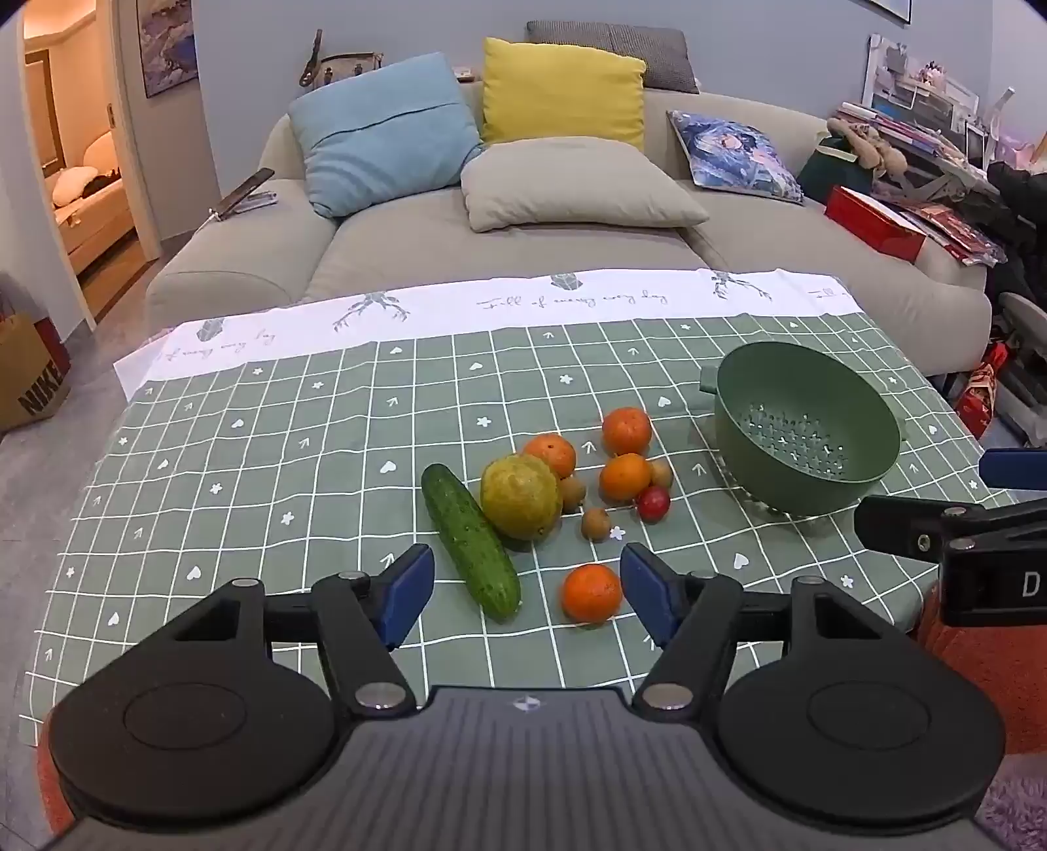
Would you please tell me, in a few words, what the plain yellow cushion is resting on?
On the sofa
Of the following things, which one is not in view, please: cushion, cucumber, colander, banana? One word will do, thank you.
Banana
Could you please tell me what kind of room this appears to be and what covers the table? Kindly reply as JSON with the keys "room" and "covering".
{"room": "living room", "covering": "green checked tablecloth"}
Distance of the green checked tablecloth near (262, 459) from the lens?
454 millimeters from the camera.
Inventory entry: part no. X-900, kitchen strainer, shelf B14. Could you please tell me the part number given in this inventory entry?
The part number is X-900.
Give me the width of the cucumber near (470, 541), please.
The cucumber near (470, 541): about 38 millimeters.
